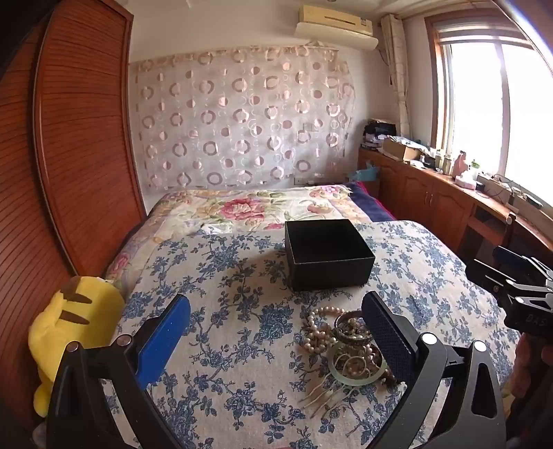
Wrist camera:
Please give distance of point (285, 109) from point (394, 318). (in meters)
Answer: 2.184m.
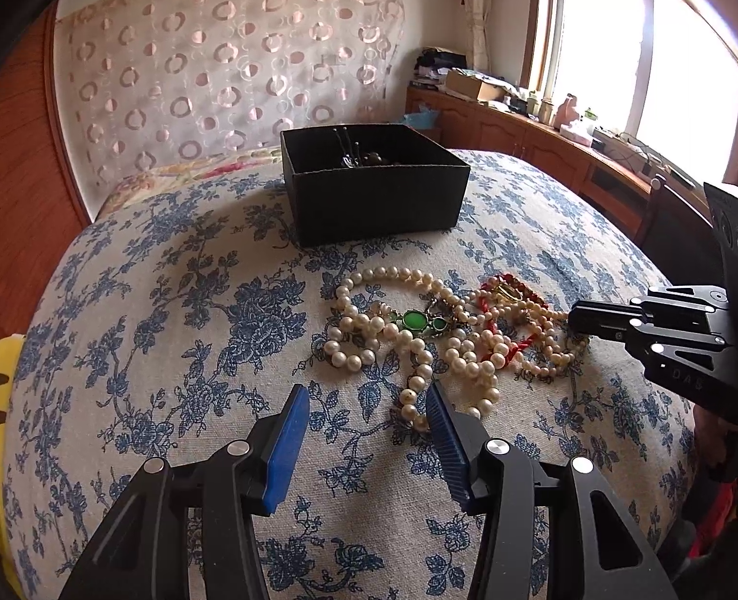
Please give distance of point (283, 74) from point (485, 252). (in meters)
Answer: 2.018m.
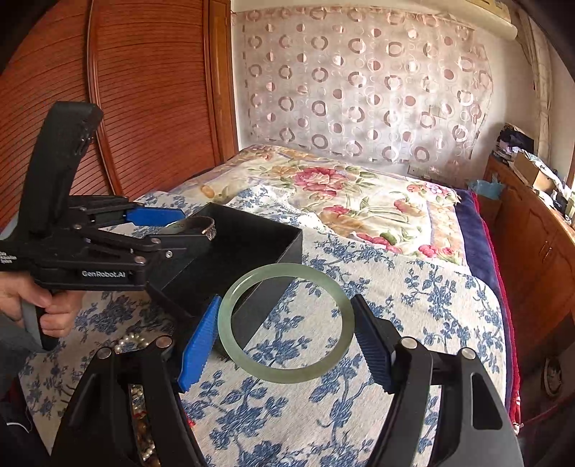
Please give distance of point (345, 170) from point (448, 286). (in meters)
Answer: 1.048m.
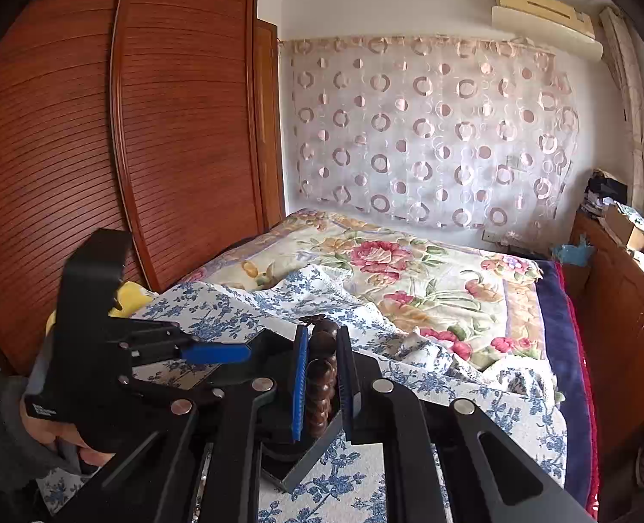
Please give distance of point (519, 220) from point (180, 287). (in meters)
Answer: 2.034m.
